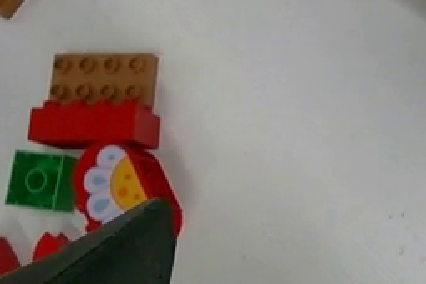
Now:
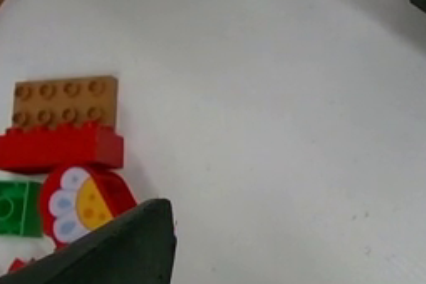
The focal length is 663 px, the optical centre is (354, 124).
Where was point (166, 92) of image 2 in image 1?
[206, 75]
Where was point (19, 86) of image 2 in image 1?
[58, 58]
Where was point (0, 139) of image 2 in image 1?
[38, 111]
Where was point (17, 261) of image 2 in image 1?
[47, 235]
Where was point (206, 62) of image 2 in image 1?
[249, 48]
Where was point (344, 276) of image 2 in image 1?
[376, 275]
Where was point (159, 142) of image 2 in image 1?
[196, 125]
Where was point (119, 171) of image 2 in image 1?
[154, 151]
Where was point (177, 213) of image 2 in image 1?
[211, 198]
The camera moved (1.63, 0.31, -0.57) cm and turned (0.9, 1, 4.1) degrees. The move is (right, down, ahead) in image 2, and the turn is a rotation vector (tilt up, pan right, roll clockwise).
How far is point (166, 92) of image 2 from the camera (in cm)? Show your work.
In image 1: (206, 75)
Lens distortion: small
With the camera's turn undone = (206, 75) rotated by (-0.9, -1, -4.1) degrees = (191, 96)
Shift in x = 191 - 166 = 25 px
Pixels from centre = 191 - 354 = -163 px
Depth = (focal length * move right - pixels from centre * move ahead) / shift = (663 * 1.63 - (-163) * (-0.57)) / 25 = (1080.69 - 92.91) / 25 = 987.78 / 25 = 39.5 cm
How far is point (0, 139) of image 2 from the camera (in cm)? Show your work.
In image 1: (38, 111)
Lens distortion: small
With the camera's turn undone = (38, 111) rotated by (-0.9, -1, -4.1) degrees = (24, 145)
Shift in x = 24 - 0 = 24 px
Pixels from centre = 24 - 354 = -330 px
Depth = (focal length * move right - pixels from centre * move ahead) / shift = (663 * 1.63 - (-330) * (-0.57)) / 24 = (1080.69 - 188.1) / 24 = 892.59 / 24 = 37.2 cm
